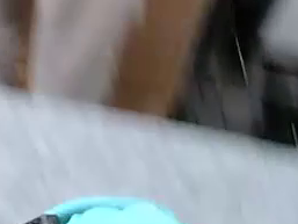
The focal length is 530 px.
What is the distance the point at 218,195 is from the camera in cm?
45.8

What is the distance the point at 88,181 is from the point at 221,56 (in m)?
1.209

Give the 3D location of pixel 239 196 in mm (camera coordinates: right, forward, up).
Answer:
(76, 459, -72)

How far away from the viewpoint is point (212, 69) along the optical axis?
1.571 m

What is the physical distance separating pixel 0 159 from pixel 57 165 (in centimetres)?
5.3

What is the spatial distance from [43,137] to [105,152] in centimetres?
6.1

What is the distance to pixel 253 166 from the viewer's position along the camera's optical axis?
1.591ft

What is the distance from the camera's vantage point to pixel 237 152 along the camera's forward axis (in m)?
0.495

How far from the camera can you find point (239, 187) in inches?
18.32

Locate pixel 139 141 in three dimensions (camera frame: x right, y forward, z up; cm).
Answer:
(-0.9, 49.6, -2.7)

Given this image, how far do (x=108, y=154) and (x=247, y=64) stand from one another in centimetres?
115.4

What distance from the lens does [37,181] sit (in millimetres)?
452

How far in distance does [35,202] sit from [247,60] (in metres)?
1.235

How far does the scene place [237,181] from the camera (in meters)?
0.471

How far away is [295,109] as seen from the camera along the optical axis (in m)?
1.451

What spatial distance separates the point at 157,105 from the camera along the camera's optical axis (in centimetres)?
117.7

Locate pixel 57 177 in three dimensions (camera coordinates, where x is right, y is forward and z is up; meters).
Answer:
(-0.080, 0.456, -0.058)
